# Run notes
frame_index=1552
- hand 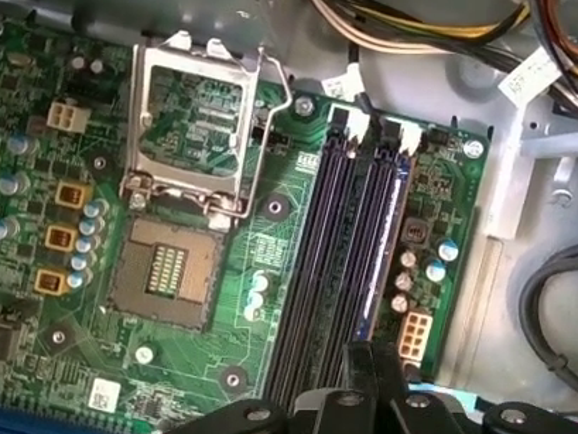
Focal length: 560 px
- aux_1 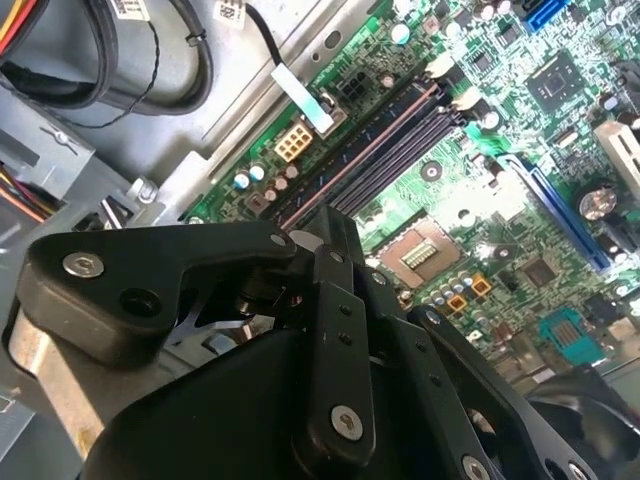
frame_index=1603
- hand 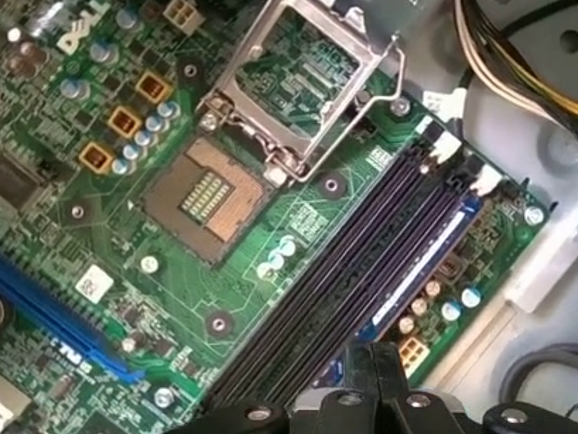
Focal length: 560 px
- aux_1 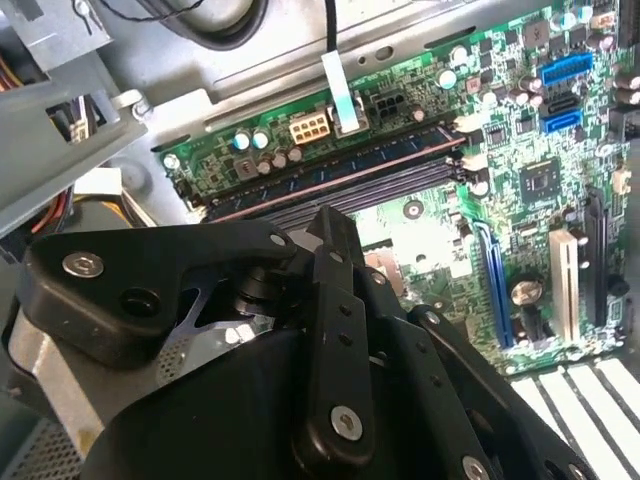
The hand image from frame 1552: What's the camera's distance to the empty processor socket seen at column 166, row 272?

~9.4 inches

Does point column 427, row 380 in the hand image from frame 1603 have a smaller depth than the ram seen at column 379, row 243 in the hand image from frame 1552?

no

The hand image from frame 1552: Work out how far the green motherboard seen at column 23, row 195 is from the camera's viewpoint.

~9.5 inches

